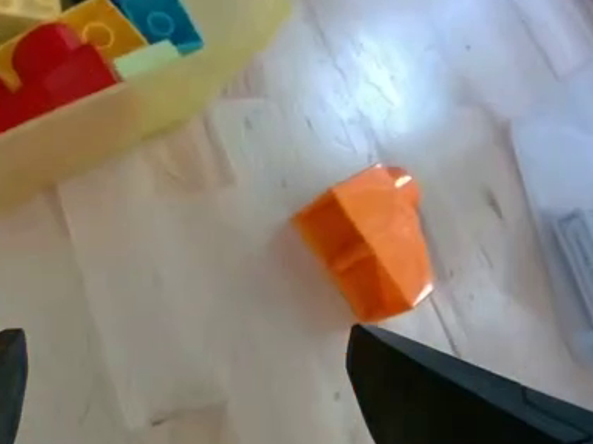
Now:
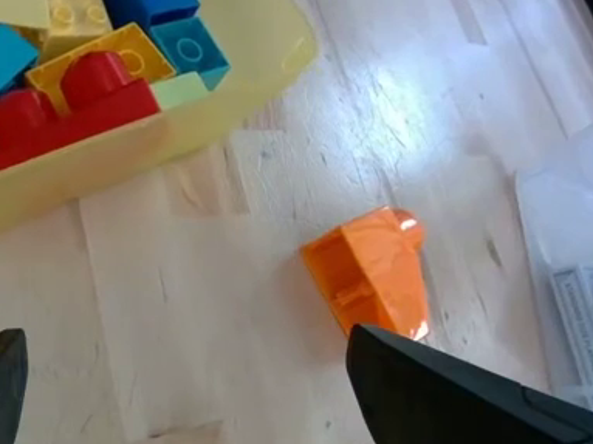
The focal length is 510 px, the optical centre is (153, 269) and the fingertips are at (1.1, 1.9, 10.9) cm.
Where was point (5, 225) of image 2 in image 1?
out of view
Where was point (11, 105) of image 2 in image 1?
out of view
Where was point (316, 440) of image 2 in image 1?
[326, 412]
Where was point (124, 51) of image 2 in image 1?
[92, 25]
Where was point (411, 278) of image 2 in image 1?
[410, 237]
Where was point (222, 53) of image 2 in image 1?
[194, 26]
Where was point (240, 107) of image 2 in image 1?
[214, 73]
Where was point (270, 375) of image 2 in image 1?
[272, 349]
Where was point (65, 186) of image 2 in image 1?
[35, 169]
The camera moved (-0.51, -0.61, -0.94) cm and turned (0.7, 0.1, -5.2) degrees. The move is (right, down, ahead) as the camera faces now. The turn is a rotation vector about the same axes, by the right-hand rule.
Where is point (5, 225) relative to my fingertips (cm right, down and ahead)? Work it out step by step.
Match in image 1: out of view, so can't triangulate
Depth ~ 20.1 cm
Right of the camera = (x - centre x) * depth / focal length = (5 - 153) * 20.1 / 510 = -5.8 cm
Down from the camera = (y - centre y) * depth / focal length = (225 - 269) * 20.1 / 510 = -1.7 cm
From the fingertips = (right, down, depth) - fingertips = (-5.8, -1.7, 20.1) - (1.1, 1.9, 10.9) = (-6.9, -3.6, 9.2) cm
Would the fingertips close on that exact spot? no
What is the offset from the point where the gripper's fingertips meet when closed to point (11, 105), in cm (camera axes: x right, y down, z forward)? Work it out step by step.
Match in image 1: out of view, so can't triangulate
Depth ~ 18.6 cm
Right of the camera = (x - centre x) * depth / focal length = (11 - 153) * 18.6 / 510 = -5.2 cm
Down from the camera = (y - centre y) * depth / focal length = (105 - 269) * 18.6 / 510 = -6.0 cm
From the fingertips = (right, down, depth) - fingertips = (-5.2, -6.0, 18.6) - (1.1, 1.9, 10.9) = (-6.3, -7.9, 7.7) cm
Would the fingertips close on that exact spot? no
